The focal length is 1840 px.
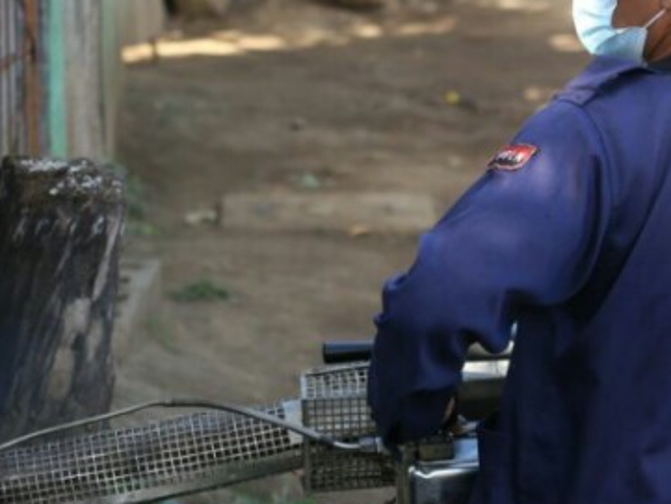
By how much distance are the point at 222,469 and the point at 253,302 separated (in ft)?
16.3

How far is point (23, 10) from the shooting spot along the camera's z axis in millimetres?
6561

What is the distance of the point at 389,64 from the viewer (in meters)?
13.2

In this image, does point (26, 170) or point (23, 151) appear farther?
point (23, 151)

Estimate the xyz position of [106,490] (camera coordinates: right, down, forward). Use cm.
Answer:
(-37, 39, 300)

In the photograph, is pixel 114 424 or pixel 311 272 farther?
pixel 311 272

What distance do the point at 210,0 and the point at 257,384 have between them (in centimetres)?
807

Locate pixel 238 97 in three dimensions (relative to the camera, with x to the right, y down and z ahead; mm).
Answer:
(-629, -1003, 12005)

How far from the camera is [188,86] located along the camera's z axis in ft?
39.9

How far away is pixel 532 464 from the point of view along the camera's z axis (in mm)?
2523

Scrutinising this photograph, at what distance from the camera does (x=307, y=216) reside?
9378 mm

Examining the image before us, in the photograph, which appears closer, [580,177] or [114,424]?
[580,177]

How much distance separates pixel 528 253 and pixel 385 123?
366 inches

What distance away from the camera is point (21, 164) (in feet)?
13.4

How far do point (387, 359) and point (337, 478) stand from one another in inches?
20.5

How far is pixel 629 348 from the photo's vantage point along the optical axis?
8.03 ft

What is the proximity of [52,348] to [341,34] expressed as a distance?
10259 millimetres

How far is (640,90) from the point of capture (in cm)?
247

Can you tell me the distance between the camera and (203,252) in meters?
8.74

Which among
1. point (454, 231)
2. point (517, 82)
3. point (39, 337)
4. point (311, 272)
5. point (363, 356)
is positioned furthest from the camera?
point (517, 82)

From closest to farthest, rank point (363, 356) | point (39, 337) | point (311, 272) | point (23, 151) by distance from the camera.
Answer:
1. point (363, 356)
2. point (39, 337)
3. point (23, 151)
4. point (311, 272)

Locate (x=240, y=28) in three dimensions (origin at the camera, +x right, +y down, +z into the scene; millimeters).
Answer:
(-728, -1712, 14186)

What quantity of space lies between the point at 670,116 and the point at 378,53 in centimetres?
1115
